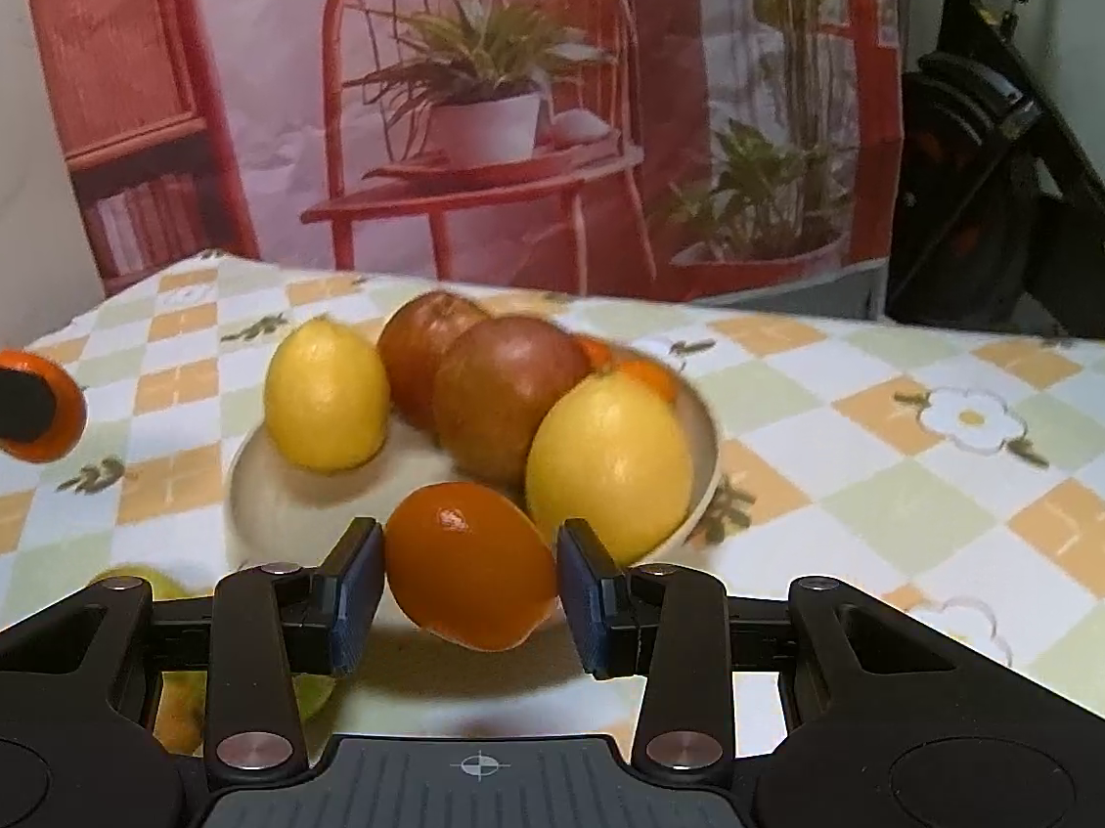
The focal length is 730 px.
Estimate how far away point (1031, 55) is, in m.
1.010
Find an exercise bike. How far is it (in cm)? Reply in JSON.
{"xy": [980, 240], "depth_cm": 102.2}
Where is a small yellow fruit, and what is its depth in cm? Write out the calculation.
Position in the image: (328, 390)
Edges: (326, 318), (326, 472)
Size in the image = 472 - 318 = 154 px
Real size ~ 6.6 cm
Depth = focal length * real size / size in the image = 730 * 6.6 / 154 = 31.3 cm
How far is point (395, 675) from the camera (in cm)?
22.3
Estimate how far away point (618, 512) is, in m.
0.222
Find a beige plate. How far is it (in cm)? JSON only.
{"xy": [285, 513], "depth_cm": 29.5}
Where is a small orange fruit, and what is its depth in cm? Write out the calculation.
Position in the image: (468, 567)
Edges: (400, 503), (533, 630)
Size in the image = sqrt((533 - 400)**2 + (630 - 503)**2) = 184 px
Real size ~ 3.8 cm
Depth = focal length * real size / size in the image = 730 * 3.8 / 184 = 15.1 cm
